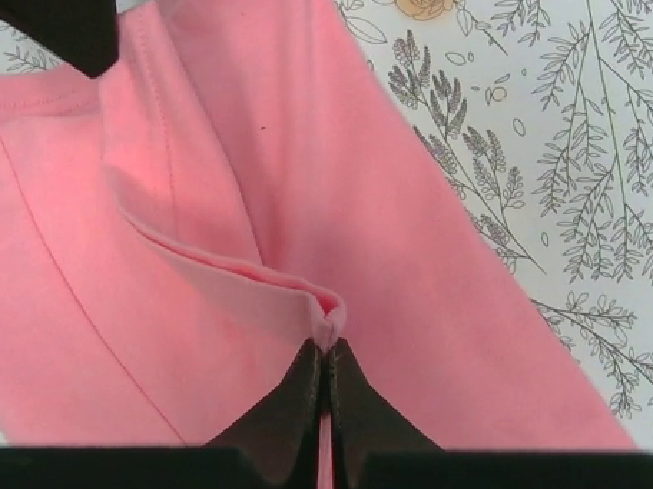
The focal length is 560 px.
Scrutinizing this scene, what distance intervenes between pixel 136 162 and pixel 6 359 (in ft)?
0.31

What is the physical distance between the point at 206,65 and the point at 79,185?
2.84 inches

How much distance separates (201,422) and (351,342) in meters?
0.06

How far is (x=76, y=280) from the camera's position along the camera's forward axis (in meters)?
0.23

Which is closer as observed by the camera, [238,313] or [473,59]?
[238,313]

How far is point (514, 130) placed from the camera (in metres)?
0.23

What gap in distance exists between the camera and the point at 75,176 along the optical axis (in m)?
0.23

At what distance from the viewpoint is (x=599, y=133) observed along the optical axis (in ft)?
0.74

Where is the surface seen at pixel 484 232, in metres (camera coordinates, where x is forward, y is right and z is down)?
(0.224, 0.063, -0.005)

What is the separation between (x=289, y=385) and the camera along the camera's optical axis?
10.7 cm

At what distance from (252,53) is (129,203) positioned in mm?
83

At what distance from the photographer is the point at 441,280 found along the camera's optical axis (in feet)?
0.73

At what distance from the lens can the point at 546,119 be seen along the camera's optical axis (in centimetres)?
23.0

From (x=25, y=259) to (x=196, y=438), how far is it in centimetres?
10.2

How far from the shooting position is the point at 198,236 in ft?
0.69

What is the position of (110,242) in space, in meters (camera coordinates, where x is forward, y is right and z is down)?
(0.225, -0.086, -0.001)

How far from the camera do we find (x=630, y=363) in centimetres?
20.9

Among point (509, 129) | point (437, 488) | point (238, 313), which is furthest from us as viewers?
point (509, 129)

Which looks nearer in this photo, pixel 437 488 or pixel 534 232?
pixel 437 488

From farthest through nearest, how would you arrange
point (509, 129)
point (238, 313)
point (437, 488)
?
point (509, 129) > point (238, 313) > point (437, 488)

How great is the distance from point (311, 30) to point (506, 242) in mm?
121

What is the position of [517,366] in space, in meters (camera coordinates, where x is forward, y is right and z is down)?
(0.210, 0.073, 0.046)
